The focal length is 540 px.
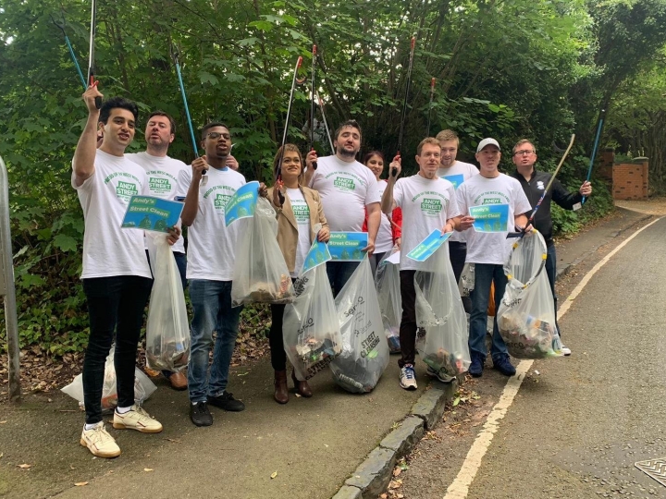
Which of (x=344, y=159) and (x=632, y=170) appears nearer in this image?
(x=344, y=159)

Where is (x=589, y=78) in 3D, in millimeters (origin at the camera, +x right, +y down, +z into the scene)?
(7419, -4961, 15726)

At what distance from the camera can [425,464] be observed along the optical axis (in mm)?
3446

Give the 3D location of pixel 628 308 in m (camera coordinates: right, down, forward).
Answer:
(3.78, 0.75, 6.96)

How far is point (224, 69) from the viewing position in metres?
5.34

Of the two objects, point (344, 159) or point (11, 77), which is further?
point (11, 77)

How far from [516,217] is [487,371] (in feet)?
4.65

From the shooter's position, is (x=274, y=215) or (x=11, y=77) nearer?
(x=274, y=215)

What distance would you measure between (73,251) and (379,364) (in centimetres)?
305

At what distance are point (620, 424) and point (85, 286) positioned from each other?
143 inches

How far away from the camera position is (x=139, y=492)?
2.76 m

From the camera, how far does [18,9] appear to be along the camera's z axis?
4958 millimetres

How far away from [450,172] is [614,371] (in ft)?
7.59

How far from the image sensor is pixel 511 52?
30.4 ft

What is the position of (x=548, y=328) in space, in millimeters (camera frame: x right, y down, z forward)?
(1769, 648, 4452)

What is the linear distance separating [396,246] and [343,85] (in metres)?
3.37

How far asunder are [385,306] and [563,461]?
6.79ft

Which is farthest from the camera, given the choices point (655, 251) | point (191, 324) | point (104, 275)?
point (655, 251)

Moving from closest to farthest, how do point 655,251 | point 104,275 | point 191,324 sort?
point 104,275 < point 191,324 < point 655,251

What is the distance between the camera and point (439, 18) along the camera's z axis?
27.6 feet

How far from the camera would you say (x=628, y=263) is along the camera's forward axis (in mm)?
10089

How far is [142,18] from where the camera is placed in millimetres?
5616

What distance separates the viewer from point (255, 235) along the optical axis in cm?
365
